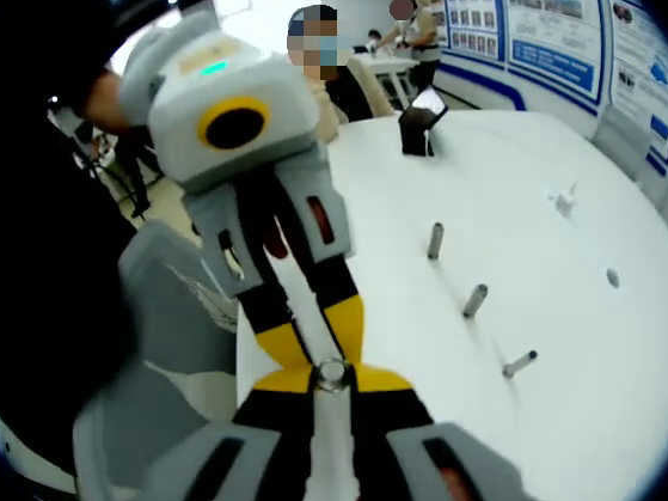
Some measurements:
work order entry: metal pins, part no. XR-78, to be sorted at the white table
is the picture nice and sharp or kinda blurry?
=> it's kinda soft and blurry, especially toward the background.
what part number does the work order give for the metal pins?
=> the work order gives the part number as XR-78.
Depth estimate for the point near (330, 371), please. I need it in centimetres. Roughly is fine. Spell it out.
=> eleven centimetres
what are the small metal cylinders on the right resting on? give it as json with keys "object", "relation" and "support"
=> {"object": "small metal cylinders", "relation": "on", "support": "white table"}
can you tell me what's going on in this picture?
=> grey, black and yellow gripper jaws are over a white table with a few small metal cylinders on it, and there are people and wall posters in the background.
